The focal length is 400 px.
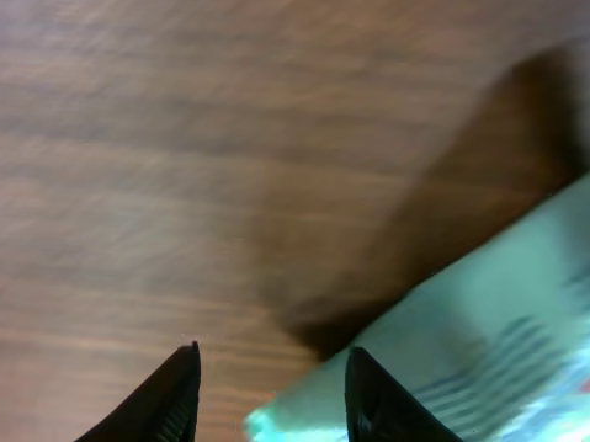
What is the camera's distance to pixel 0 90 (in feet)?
0.297

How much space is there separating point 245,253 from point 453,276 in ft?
0.185

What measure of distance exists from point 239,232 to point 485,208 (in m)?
0.063

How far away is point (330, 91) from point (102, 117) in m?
0.054

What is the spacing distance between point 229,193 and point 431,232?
53 millimetres

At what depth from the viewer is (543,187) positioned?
0.098 metres

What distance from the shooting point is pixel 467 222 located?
0.339ft

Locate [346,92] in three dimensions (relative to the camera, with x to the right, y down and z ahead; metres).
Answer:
(0.011, -0.028, 0.088)

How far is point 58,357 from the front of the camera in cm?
13.8

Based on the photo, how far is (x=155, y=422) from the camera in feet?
0.202

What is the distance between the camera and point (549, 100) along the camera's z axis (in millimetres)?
88

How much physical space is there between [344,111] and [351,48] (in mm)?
13

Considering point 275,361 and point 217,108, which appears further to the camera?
point 275,361

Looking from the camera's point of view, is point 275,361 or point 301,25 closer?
point 301,25

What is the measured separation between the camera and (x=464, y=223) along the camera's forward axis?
0.103 metres

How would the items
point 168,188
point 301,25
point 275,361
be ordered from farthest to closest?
point 275,361, point 168,188, point 301,25

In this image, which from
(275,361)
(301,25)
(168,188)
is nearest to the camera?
(301,25)

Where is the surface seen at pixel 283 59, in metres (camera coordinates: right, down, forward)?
(-0.002, -0.035, 0.085)

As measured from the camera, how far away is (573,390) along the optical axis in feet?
0.340

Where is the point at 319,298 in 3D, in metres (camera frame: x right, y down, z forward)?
(0.007, 0.023, 0.118)

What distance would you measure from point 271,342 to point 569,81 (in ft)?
0.339

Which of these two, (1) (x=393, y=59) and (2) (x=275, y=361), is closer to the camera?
(1) (x=393, y=59)

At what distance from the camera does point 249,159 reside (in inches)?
3.83
